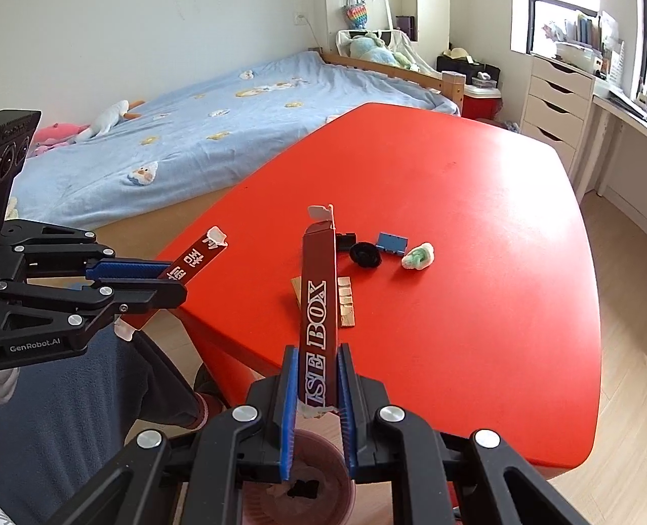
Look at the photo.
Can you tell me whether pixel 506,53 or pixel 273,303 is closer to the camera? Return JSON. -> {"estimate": "pixel 273,303"}
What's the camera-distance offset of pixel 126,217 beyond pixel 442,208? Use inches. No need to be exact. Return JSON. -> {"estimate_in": 10}
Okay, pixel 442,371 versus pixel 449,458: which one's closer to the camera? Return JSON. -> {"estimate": "pixel 449,458"}
